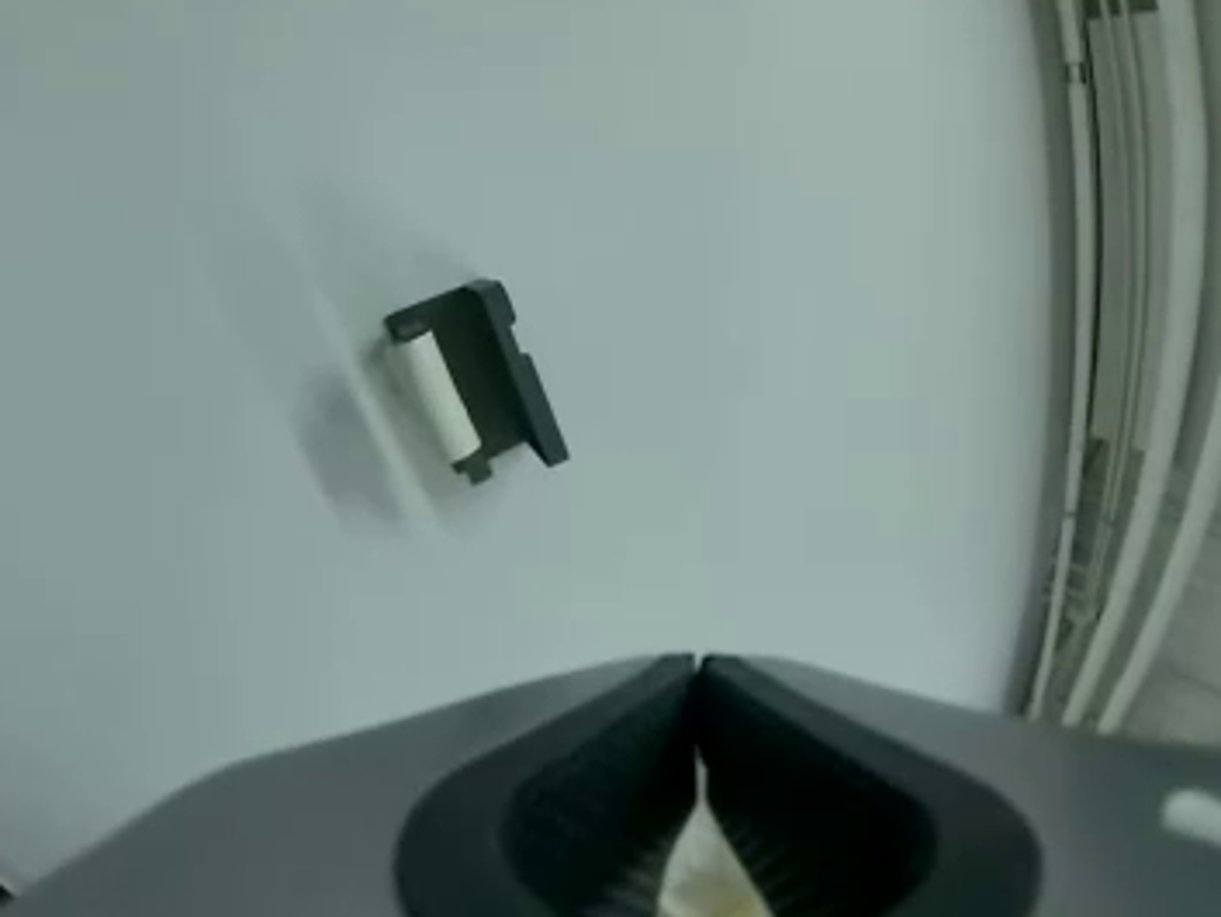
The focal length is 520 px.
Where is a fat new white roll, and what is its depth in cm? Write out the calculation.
Location: (441, 399)
Edge pixels: (411, 338), (465, 458)
Apparent span = √((465 - 411)² + (458 - 338)²) = 132 px
Actual span ≈ 10.1 cm
Depth = focal length · actual span / apparent span = 520 · 10.1 / 132 = 39.8 cm
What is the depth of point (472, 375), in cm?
45.4
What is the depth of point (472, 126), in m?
0.419
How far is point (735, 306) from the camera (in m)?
0.598
